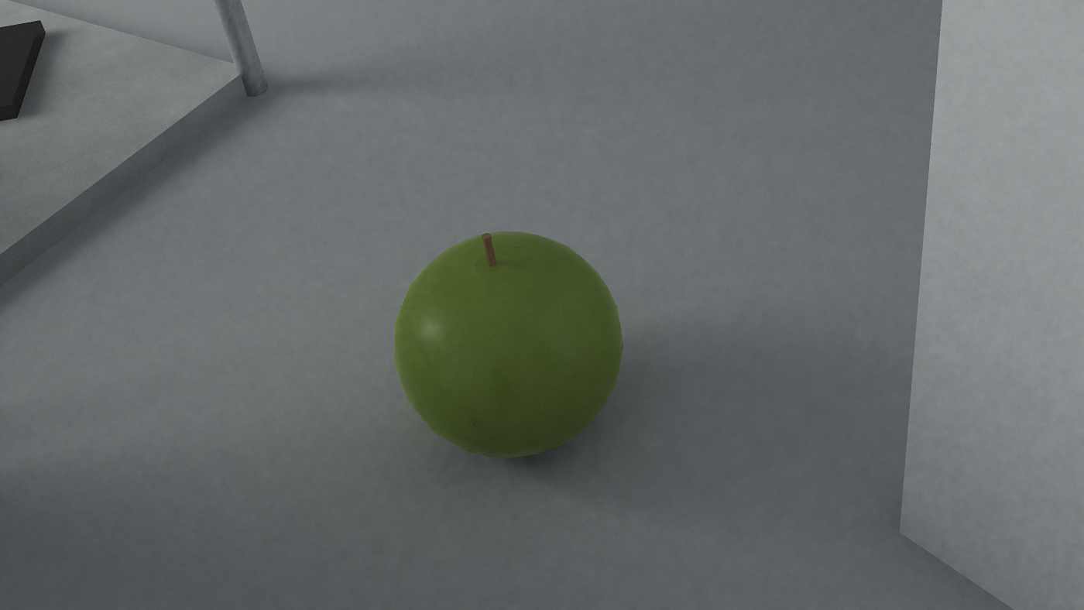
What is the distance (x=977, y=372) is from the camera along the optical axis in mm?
299

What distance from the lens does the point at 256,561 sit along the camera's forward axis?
38.0 cm

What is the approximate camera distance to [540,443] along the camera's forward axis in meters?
0.37

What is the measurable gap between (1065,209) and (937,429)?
0.273 feet

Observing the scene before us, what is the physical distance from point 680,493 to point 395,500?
8.4 centimetres

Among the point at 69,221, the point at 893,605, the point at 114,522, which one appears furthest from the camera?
the point at 69,221

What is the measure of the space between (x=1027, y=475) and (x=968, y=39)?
10.9cm

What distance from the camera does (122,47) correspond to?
0.60m

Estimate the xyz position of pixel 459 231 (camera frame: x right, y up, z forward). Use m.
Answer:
(-0.030, 0.027, 0.482)

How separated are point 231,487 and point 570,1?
0.966 feet

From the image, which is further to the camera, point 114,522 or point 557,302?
point 114,522

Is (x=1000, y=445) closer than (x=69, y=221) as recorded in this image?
Yes

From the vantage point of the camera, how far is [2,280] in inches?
19.44

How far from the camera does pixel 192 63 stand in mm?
576

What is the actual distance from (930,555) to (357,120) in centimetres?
30.2

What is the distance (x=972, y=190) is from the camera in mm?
271

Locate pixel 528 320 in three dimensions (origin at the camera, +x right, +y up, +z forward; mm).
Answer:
(-4, -4, 357)

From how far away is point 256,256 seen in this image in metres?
0.49

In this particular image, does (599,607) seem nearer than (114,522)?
Yes

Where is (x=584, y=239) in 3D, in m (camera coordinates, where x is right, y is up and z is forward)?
(0.015, 0.023, 0.469)

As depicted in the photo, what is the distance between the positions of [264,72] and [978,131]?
392 millimetres

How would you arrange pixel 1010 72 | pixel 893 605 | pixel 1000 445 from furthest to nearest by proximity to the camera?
1. pixel 893 605
2. pixel 1000 445
3. pixel 1010 72

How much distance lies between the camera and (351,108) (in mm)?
554
